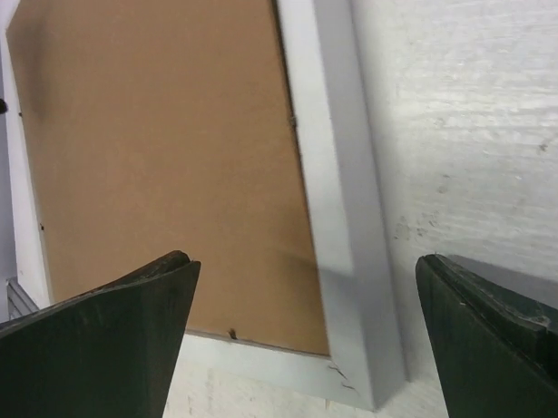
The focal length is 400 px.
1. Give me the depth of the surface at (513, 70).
~122 millimetres
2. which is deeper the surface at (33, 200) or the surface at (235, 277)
the surface at (33, 200)
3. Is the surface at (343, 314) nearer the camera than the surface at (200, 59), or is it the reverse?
the surface at (343, 314)
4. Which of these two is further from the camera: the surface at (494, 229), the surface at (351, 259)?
the surface at (351, 259)
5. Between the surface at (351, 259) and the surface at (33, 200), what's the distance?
~532 millimetres
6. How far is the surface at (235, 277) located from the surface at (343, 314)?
~75 millimetres
